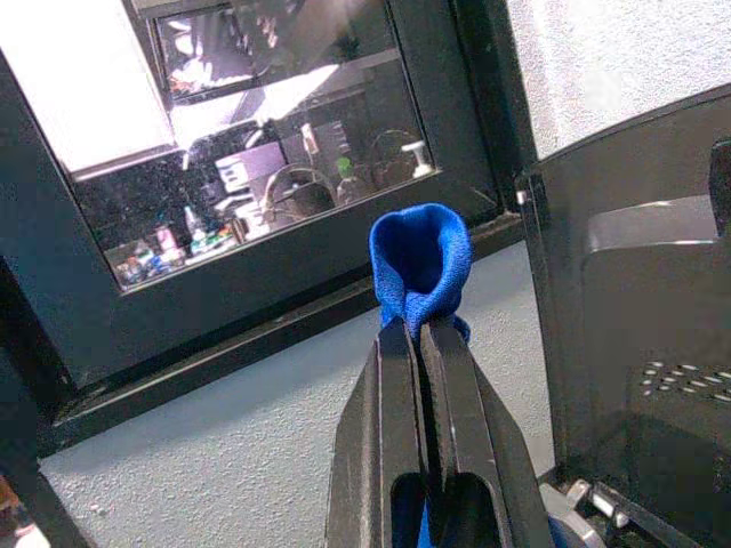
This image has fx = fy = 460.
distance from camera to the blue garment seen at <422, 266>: 4.7 in.
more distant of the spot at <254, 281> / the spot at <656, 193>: The spot at <254, 281>.
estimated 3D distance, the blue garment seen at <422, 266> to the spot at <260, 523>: 20.8 in.
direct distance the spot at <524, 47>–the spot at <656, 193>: 11.4 in.
